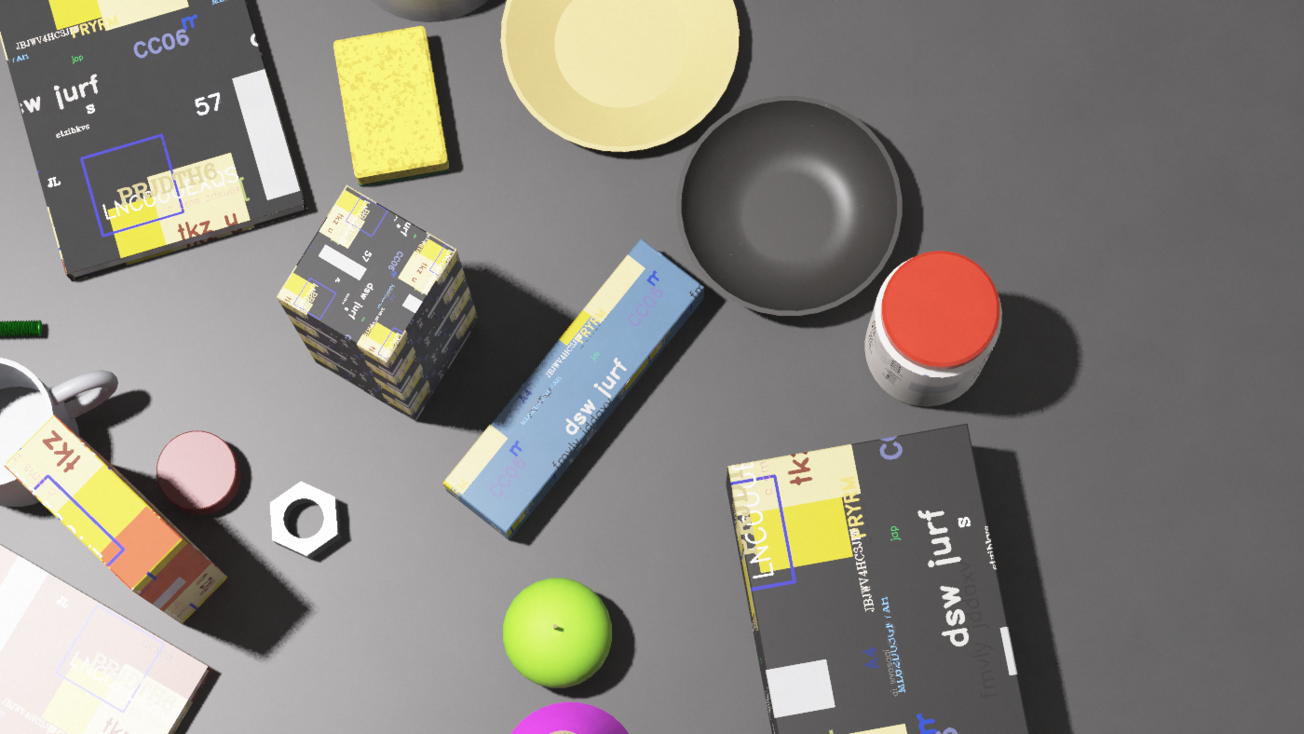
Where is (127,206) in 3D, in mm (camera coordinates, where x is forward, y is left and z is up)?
(1962, 316, 97)

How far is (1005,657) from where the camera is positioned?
1856 mm

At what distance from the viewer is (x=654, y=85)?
1.992 metres

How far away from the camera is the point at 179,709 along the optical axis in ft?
6.265

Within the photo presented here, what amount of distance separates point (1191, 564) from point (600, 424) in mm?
362

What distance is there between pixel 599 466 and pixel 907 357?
21.9 centimetres

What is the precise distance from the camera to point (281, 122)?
199.2 cm

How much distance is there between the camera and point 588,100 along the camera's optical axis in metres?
1.990

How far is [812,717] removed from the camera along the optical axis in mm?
1850

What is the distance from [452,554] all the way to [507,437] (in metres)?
0.082

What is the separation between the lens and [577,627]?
187.9 cm

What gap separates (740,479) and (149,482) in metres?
0.361

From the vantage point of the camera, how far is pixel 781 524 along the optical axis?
6.135 feet

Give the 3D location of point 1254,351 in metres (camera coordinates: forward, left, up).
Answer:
(1.964, -0.363, 0.009)
